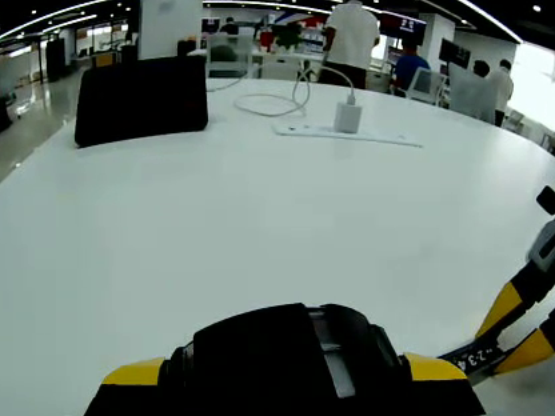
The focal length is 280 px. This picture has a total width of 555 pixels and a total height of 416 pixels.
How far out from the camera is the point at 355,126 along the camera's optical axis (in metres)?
0.478

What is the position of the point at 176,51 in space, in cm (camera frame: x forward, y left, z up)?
(468.5, 199.6, 305.9)

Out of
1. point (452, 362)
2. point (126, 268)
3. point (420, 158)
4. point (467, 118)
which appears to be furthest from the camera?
point (467, 118)

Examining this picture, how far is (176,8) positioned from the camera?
424.7 centimetres

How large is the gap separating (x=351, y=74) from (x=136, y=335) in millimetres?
3043

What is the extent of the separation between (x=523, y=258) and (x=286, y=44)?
3535mm

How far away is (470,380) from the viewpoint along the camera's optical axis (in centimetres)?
12.6

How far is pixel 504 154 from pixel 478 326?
75.2cm

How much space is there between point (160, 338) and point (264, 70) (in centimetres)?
320.5

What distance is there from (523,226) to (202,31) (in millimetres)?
6149

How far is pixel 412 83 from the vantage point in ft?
8.213

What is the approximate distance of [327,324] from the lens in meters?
0.074

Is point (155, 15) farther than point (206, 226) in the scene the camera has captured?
Yes

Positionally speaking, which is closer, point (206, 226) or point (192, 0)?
point (206, 226)

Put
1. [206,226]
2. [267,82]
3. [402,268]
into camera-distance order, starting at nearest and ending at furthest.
[402,268], [206,226], [267,82]

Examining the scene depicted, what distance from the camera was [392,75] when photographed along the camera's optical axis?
293.2 cm

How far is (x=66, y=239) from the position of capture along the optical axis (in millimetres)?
206

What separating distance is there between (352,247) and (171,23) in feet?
19.394

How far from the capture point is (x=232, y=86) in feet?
2.597

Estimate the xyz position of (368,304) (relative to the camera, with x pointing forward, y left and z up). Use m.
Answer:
(0.184, -0.064, -0.068)

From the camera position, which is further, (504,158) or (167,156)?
(504,158)

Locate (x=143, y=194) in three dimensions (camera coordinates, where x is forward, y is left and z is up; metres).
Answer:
(0.275, 0.141, 0.016)

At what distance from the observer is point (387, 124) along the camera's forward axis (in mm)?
600
